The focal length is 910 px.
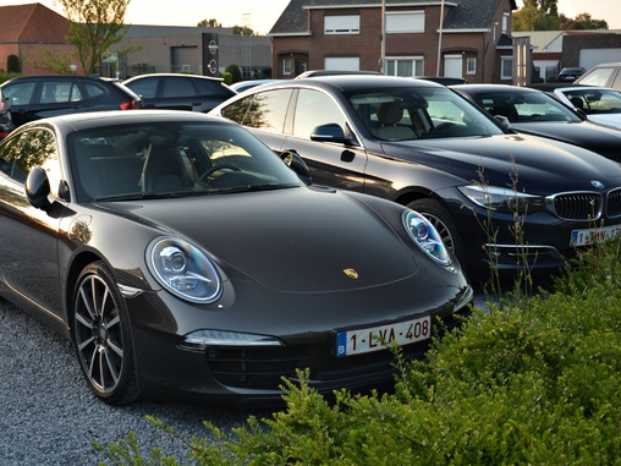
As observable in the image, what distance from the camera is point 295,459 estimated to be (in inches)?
115

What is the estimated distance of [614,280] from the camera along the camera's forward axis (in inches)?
197

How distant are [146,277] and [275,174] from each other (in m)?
1.61

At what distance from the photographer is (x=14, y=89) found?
53.0 ft

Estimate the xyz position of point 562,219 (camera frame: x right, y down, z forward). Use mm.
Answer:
(1763, -94, 6414)

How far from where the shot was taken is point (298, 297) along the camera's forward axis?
162 inches

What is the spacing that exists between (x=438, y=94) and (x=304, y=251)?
4.10m

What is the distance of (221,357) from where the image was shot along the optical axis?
3.99 m

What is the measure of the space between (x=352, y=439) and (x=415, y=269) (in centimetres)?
186

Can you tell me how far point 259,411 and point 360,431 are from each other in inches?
66.0

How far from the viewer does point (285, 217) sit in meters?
4.79

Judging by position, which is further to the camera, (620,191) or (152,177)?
(620,191)

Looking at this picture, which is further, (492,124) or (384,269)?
(492,124)

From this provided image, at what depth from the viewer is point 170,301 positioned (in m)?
4.08

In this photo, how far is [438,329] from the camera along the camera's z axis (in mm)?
4352

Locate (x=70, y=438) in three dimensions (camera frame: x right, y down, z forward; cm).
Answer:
(-108, 92, 407)

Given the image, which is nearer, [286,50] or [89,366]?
[89,366]

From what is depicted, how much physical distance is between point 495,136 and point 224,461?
5.67 m

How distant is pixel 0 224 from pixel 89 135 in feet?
2.93

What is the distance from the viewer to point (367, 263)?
14.7 feet

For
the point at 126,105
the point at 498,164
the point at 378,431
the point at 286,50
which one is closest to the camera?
the point at 378,431

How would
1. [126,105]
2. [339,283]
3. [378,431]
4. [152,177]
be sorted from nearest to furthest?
[378,431] < [339,283] < [152,177] < [126,105]

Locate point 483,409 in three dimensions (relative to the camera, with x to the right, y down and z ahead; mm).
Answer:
(540, 550, 2868)
